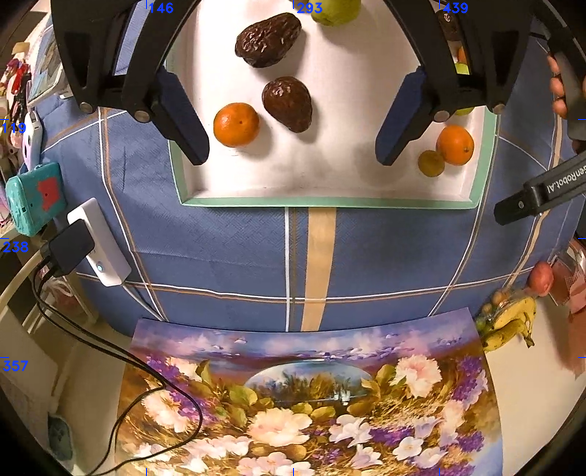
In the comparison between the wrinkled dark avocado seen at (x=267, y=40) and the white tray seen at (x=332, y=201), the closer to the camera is the wrinkled dark avocado.
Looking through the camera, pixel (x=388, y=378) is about 23.8 centimetres away.
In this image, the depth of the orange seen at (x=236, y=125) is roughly 14.5 centimetres.
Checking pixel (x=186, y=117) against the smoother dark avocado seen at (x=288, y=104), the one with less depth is pixel (x=186, y=117).
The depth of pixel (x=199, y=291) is 25.9 centimetres.
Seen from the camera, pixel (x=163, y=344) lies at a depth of 26.4 centimetres.
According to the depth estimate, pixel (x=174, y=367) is 23.8 centimetres from the camera.
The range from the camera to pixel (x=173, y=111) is 6.9 centimetres.
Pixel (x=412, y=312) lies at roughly 29.6 centimetres from the camera.
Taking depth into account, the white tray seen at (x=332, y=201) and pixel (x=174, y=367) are 30.6 centimetres apart.
